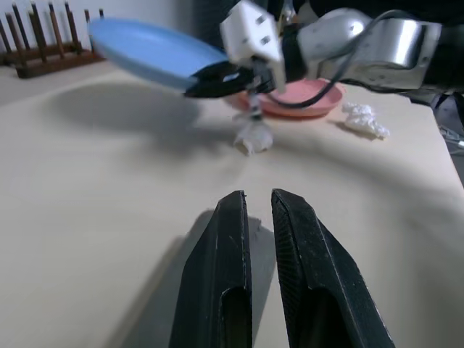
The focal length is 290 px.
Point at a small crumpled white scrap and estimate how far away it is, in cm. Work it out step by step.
Location: (365, 119)
Opposite edges: (361, 133), (370, 107)
Size in the image = √((370 − 361)² + (133 − 107)²) = 28 px
Actual size ≈ 4.3 cm
Depth = focal length × actual size / size in the image = 290 × 4.3 / 28 = 44.5 cm
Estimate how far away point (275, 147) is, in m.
0.37
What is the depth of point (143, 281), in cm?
19.5
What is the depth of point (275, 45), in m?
0.26
